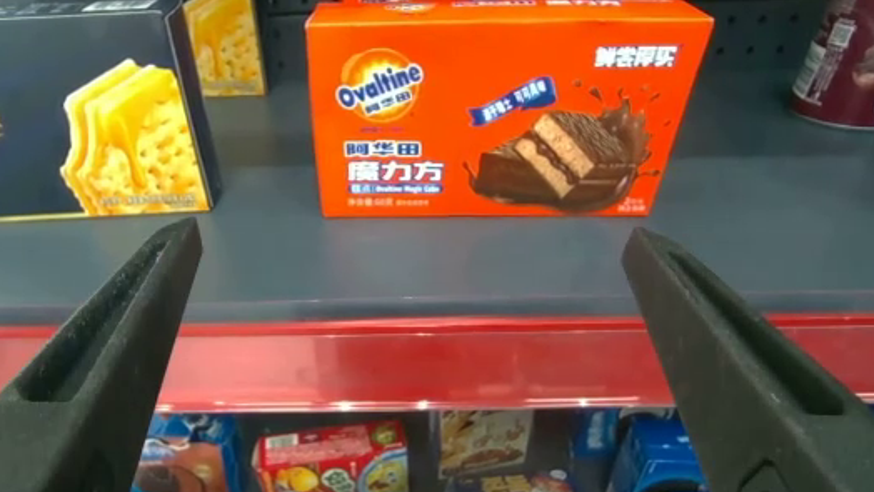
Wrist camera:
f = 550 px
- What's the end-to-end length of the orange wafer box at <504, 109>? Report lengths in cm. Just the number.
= 17.2
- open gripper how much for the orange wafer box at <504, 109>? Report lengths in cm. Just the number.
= 10.2
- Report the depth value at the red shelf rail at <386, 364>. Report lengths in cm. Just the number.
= 23.7
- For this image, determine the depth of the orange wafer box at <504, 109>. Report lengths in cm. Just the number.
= 25.5
